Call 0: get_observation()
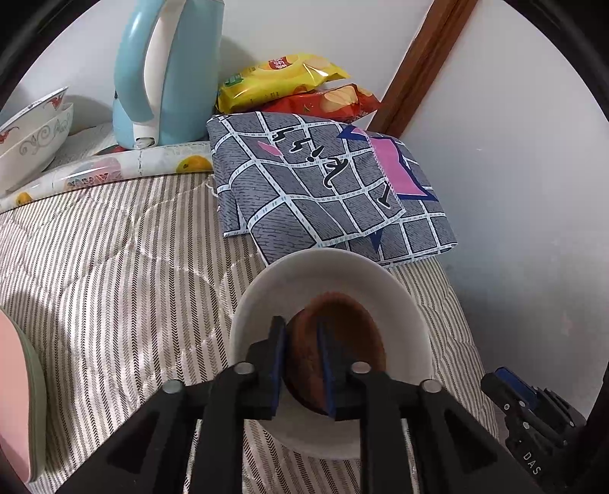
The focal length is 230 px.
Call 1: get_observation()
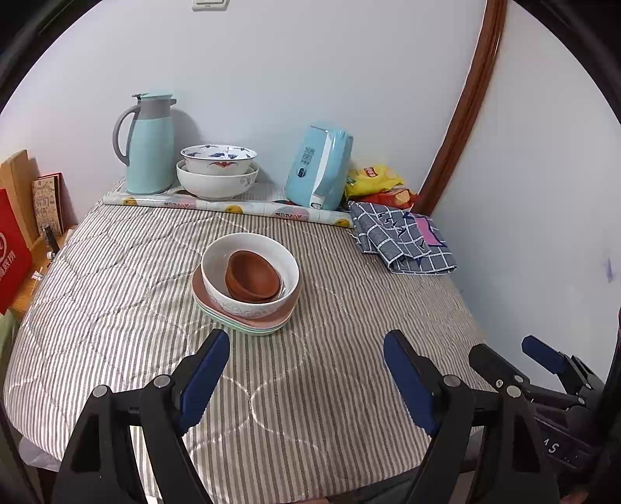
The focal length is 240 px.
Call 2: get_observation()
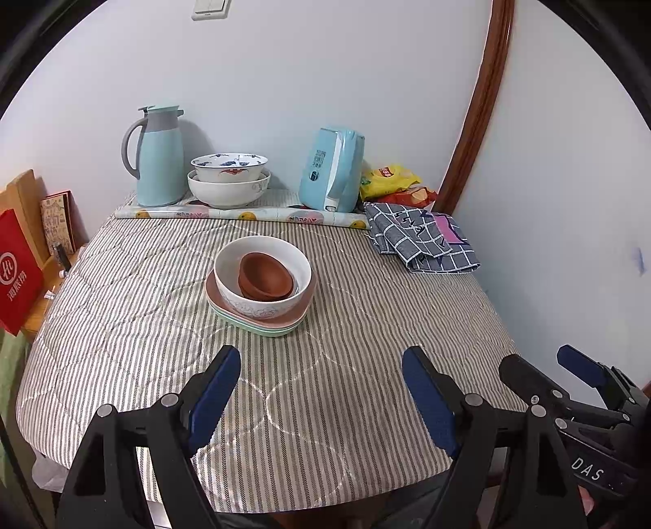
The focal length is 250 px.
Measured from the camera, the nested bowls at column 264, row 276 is 32 centimetres away.
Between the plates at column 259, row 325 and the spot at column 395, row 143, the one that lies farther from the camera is the spot at column 395, row 143.
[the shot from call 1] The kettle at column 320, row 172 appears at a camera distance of 50 centimetres.
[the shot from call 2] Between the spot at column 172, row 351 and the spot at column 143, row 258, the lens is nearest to the spot at column 172, row 351.
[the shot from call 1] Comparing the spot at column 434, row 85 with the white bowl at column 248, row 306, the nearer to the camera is the white bowl at column 248, row 306.
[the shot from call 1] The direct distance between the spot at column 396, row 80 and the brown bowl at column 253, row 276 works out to 66 centimetres.
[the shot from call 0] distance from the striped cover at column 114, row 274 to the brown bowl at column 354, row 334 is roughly 18 centimetres
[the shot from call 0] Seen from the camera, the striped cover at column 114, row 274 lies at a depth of 14 centimetres.
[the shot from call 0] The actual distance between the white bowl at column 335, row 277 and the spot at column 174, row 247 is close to 13 centimetres.
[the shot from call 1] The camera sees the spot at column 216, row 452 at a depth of 18 centimetres.
